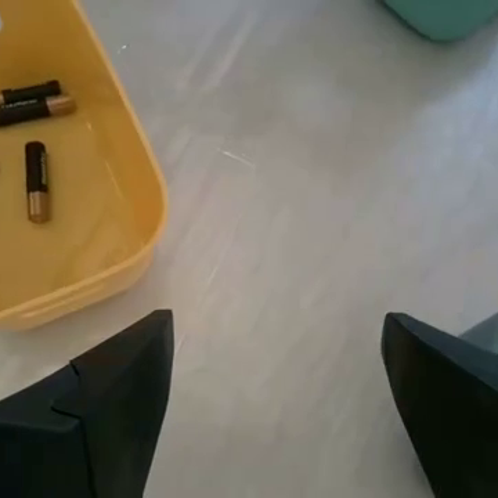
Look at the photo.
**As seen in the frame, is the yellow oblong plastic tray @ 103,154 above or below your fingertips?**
Above.

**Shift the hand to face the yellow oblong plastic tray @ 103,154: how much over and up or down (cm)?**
8 centimeters left; 2 centimeters up.

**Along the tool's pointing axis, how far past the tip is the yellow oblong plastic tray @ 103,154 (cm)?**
Approx. 15 centimeters.

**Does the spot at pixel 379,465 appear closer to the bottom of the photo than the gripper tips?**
Yes.

